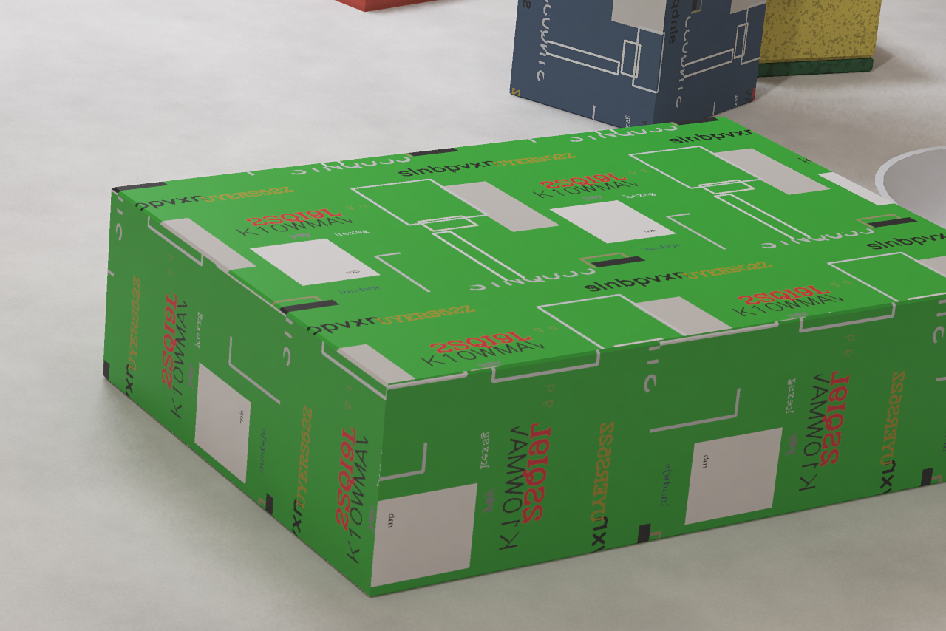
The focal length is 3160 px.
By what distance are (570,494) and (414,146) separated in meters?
0.362

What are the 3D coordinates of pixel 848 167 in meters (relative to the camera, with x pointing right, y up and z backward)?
(0.148, 0.058, -1.245)

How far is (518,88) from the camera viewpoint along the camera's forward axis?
1292 mm

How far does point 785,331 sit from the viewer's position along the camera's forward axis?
90.5 cm

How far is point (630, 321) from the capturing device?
893 mm

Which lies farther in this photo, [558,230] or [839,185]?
[839,185]

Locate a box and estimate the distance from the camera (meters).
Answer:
(533, 343), 0.871 meters

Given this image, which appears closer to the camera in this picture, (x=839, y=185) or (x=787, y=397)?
(x=787, y=397)

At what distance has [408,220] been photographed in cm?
95.5

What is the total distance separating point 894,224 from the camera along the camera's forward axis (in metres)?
0.991

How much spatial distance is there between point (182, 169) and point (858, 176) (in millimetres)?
266

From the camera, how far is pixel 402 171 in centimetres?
99.8

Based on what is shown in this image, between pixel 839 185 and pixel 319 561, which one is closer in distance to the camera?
pixel 319 561

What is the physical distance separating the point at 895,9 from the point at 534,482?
652 millimetres

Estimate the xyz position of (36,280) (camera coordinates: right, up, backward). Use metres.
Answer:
(-0.146, 0.012, -1.056)

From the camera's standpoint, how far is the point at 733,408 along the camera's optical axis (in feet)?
2.967

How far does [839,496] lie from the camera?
0.941 m

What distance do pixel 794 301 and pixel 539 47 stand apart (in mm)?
383
